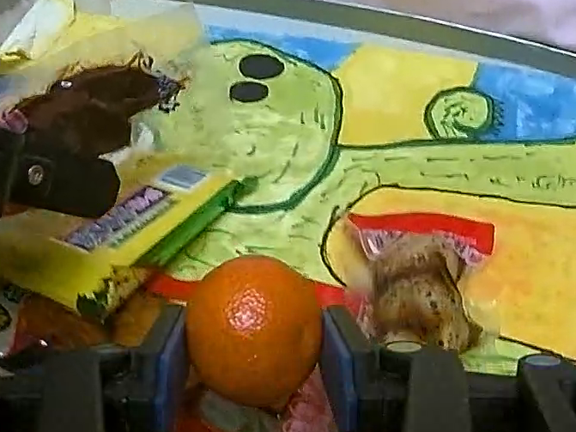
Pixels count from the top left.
(1) Sweeping a sheet leftward across the whole view, which ends up covered first: the small orange near x=255, y=329 or the yellow packet near x=87, y=267? Answer in JSON.
Solution: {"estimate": "the small orange"}
(2) If a cord tied at the lens exactly reached the yellow packet near x=87, y=267, would it be too short for the small orange near x=255, y=329? Answer in JSON.
Solution: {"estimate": "no"}
(3) A tray lid slides in from the camera's right side. Which is hidden last: the yellow packet near x=87, y=267 or the small orange near x=255, y=329? Answer in JSON.
Solution: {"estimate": "the yellow packet"}
(4) Would the small orange near x=255, y=329 need a longer hook than the yellow packet near x=87, y=267 to pull it in to the camera? Answer in JSON.
Solution: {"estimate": "no"}
